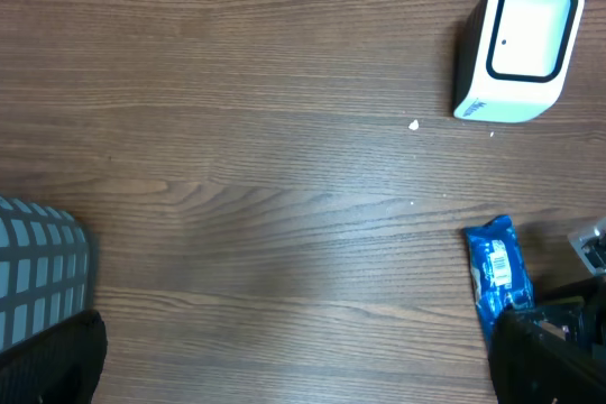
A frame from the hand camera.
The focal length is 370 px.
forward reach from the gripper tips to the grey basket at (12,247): 14.5cm
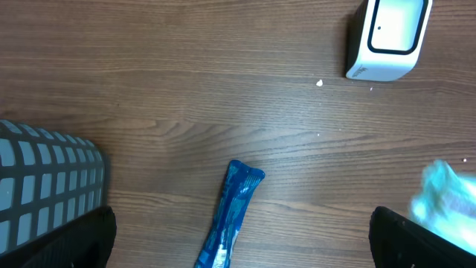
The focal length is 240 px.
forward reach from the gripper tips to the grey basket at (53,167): 14.3cm
